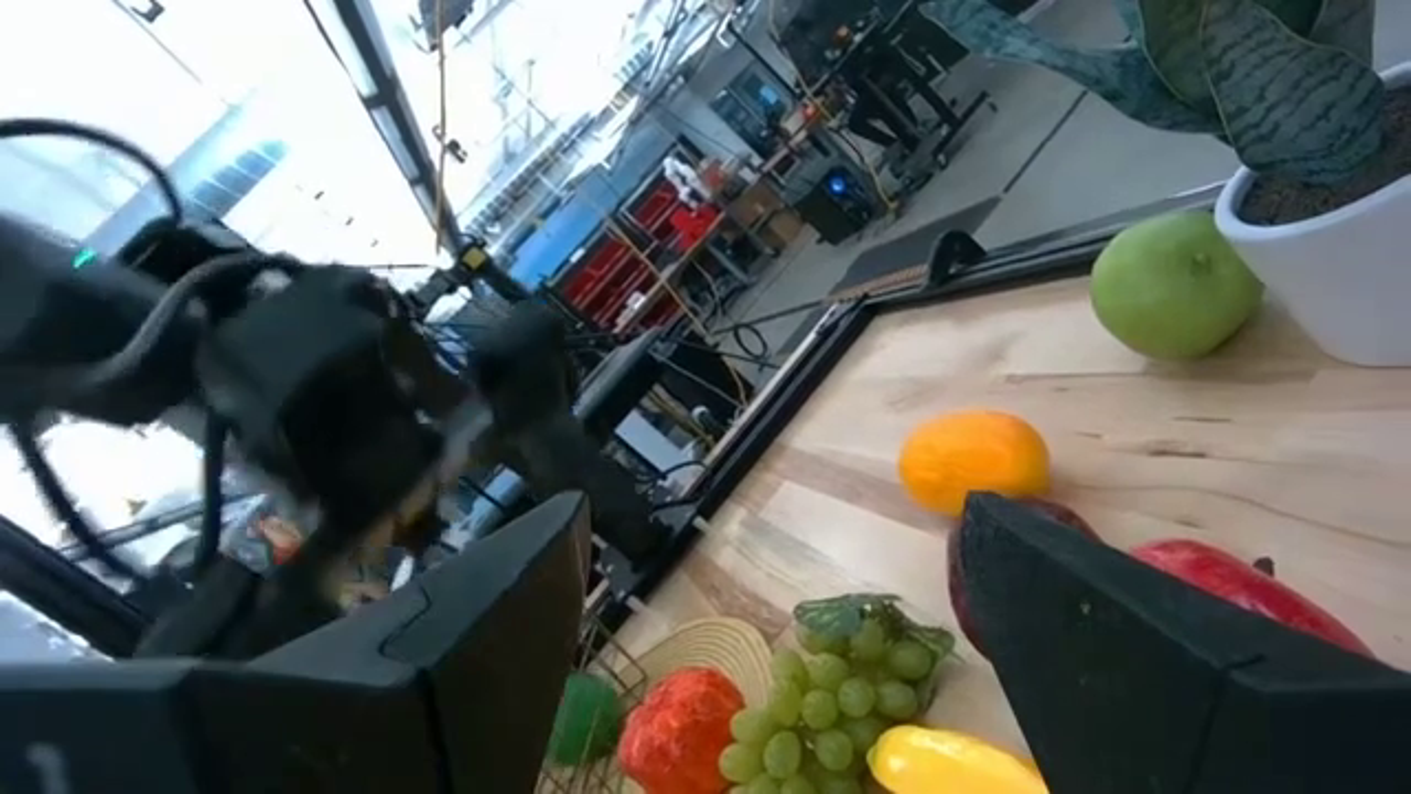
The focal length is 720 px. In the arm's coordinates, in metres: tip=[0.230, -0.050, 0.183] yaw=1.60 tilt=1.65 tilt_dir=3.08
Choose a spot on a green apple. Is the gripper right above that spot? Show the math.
Green apple: at (1178, 290)
Going straight down, the gripper lands: below the image
Error right in the image: about 0.152 m
Error up in the image: about 0.238 m
Image right, in the arm's axes = (cos(yaw), sin(yaw)) = (cos(1.60), sin(1.60)) = (-0.029, 1.000)
Image up, in the arm's axes = (-sin(yaw), cos(yaw)) = (-1.000, -0.029)
Move = error right * image right + error up * image up = 0.152 * (-0.029, 1.000) + 0.238 * (-1.000, -0.029) = (-0.242, 0.145) m
Goal = tip + move = (0.230, -0.050) + (-0.242, 0.145) = (-0.012, 0.095) m
Distance to move = sqrt((-0.242)^2 + 0.145^2) = 0.282 m
Lined up (within 0.02 m)? 0.282 >= 0.02, so no
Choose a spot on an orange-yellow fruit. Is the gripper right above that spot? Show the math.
Orange-yellow fruit: at (977, 451)
Going straight down, the gripper lands: below the image
Error right in the image: about 0.033 m
Error up in the image: about 0.255 m
Image right, in the arm's axes = (cos(yaw), sin(yaw)) = (cos(1.60), sin(1.60)) = (-0.029, 1.000)
Image up, in the arm's axes = (-sin(yaw), cos(yaw)) = (-1.000, -0.029)
Move = error right * image right + error up * image up = 0.033 * (-0.029, 1.000) + 0.255 * (-1.000, -0.029) = (-0.256, 0.026) m
Goal = tip + move = (0.230, -0.050) + (-0.256, 0.026) = (-0.026, -0.024) m
Distance to move = sqrt((-0.256)^2 + 0.026^2) = 0.257 m
Lined up (within 0.02 m)? 0.257 >= 0.02, so no
